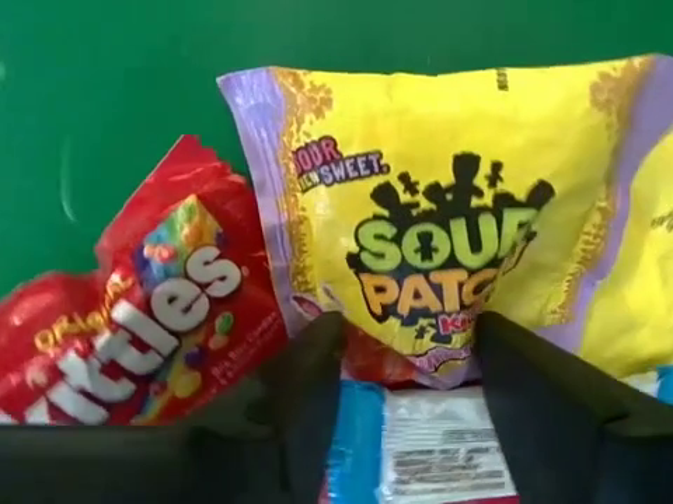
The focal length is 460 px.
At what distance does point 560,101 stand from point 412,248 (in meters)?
0.041

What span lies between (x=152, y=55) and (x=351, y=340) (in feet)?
0.230

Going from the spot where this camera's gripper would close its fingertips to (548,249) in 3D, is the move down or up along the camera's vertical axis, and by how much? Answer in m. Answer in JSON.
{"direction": "up", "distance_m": 0.021}

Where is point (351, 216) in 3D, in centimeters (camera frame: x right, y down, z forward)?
(0.3, -0.7, 8.9)

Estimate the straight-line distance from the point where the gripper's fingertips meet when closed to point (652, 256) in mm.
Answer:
66

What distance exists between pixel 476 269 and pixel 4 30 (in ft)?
0.327

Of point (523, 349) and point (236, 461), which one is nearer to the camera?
point (236, 461)

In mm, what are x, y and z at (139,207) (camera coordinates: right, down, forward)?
(-39, -9, 94)

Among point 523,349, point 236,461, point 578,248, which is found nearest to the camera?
point 236,461

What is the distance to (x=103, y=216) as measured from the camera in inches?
3.91

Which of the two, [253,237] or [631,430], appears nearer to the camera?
[631,430]

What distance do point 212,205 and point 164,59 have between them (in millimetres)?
30

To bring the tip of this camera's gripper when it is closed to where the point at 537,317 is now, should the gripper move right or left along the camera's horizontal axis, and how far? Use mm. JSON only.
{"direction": "right", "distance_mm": 28}

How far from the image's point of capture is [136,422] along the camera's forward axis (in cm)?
9.1

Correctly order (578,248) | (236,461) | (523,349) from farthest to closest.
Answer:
(578,248) → (523,349) → (236,461)

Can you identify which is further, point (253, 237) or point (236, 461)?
point (253, 237)

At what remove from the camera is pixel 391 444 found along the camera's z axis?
0.104 meters

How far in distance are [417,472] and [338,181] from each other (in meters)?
0.072

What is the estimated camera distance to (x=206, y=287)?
91 mm

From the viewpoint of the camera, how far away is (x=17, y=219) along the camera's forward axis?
9.7 cm

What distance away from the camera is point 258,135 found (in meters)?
0.090

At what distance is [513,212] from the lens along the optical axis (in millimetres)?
89

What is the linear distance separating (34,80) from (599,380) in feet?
0.374

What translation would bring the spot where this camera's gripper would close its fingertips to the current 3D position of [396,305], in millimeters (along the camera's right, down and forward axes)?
(-7, -9, -14)

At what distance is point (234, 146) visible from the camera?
9.9cm

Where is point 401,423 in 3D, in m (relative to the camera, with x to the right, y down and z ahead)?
(0.015, 0.040, 0.103)

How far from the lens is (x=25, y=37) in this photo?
8.9cm
